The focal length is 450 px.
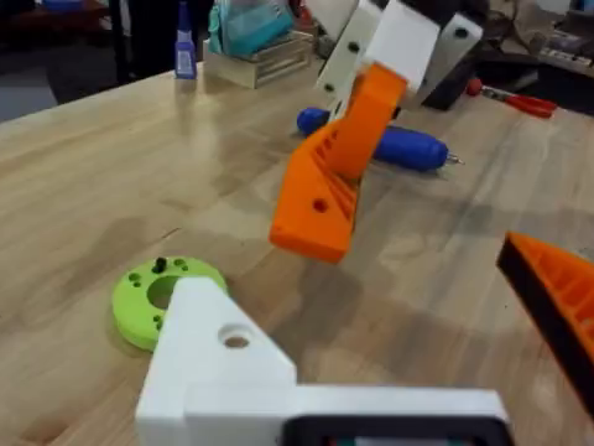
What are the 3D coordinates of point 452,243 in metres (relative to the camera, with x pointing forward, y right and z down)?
(0.483, 0.166, 0.022)

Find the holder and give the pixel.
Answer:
[217,359]

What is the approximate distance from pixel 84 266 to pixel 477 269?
0.371 m

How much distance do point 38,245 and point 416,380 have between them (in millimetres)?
346

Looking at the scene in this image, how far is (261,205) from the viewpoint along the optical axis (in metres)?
0.498

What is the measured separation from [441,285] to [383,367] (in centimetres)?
12.0

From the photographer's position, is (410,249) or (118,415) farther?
(410,249)

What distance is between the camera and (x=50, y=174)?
19.64 inches

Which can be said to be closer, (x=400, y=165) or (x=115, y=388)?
(x=115, y=388)

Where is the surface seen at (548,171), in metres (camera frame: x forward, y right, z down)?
(0.648, 0.360, -0.073)

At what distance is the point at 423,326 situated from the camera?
1.260 feet

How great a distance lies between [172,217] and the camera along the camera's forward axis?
18.24 inches

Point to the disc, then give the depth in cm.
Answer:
(154, 297), 36.3 cm

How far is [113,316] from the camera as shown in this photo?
13.90 inches

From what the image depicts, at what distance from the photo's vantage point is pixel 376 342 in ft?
1.196

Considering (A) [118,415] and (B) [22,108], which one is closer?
(A) [118,415]

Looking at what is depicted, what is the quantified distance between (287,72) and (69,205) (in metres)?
0.507

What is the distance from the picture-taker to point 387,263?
1.457 feet

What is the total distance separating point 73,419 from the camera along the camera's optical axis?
0.285 metres
